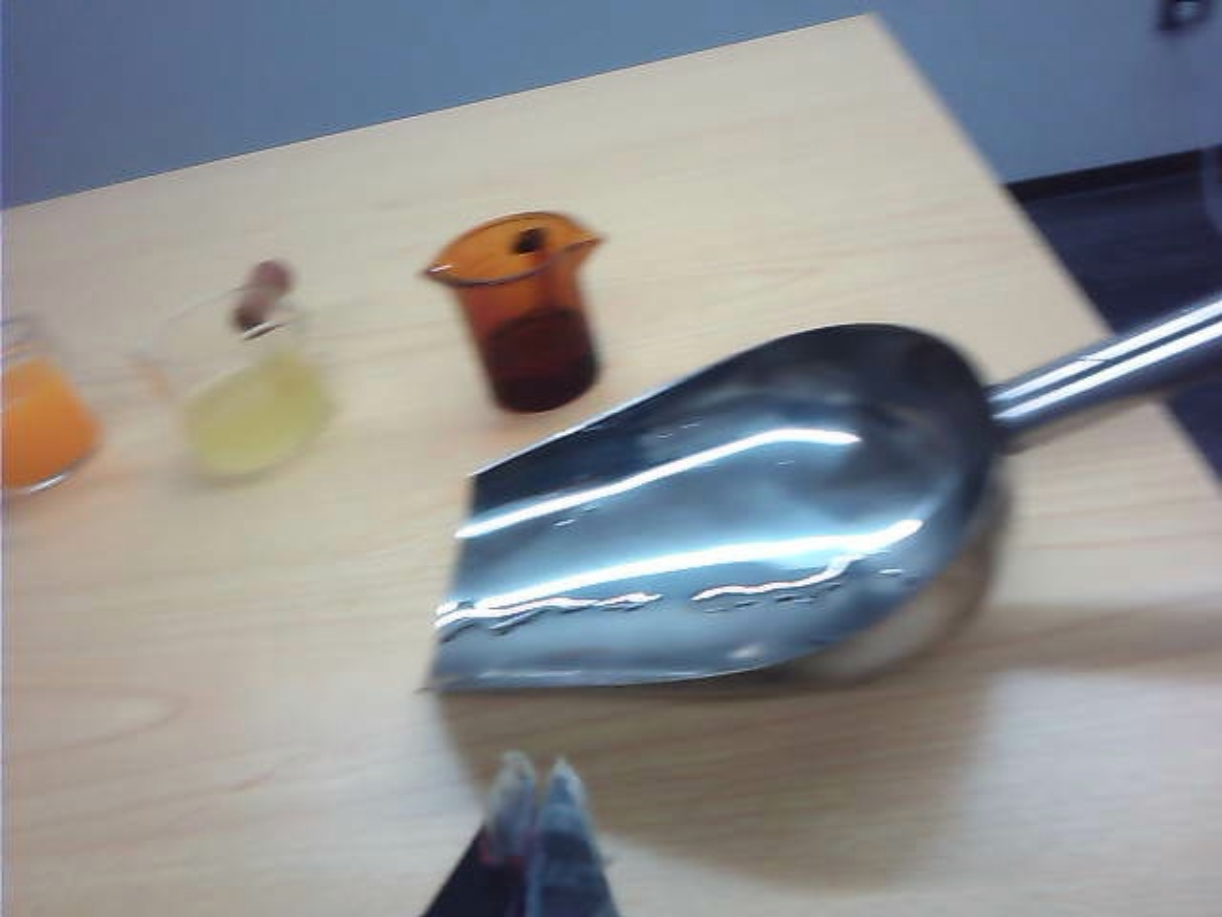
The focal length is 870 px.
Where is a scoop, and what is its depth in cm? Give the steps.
Position in the image: (791, 505)
Opposite edges: (814, 331), (840, 674)
Size in the image = √((840 - 814)² + (674 - 331)²) = 344 px
Physical size ≈ 10.2 cm
Distance from the camera = focal length × physical size / size in the image = 870 × 10.2 / 344 = 25.8 cm
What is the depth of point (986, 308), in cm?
34.2
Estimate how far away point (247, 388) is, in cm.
36.3
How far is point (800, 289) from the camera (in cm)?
38.3
